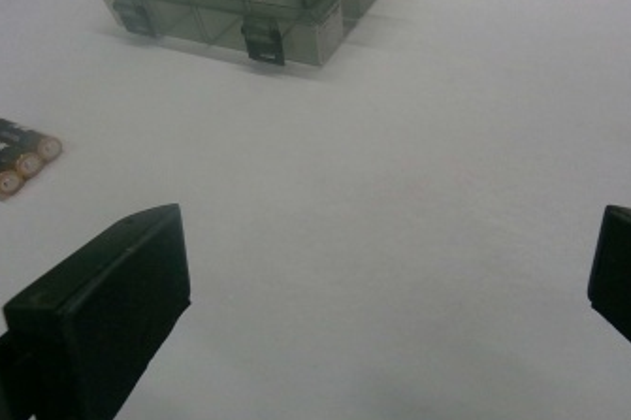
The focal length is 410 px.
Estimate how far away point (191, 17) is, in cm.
28.9
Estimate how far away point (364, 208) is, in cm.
20.5
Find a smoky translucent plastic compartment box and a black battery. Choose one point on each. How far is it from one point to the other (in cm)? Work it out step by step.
Smoky translucent plastic compartment box: pixel (279, 16), depth ≈ 25.3 cm
Black battery: pixel (0, 177), depth ≈ 22.4 cm
Offset across the image ≈ 18.0 cm
Depth offset = 25.3 - 22.4 = 2.9 cm
Total distance = sqrt(offset across the image^2 + depth offset^2) = sqrt(18.0^2 + 2.9^2) = 18.2 cm
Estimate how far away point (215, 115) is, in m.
0.258
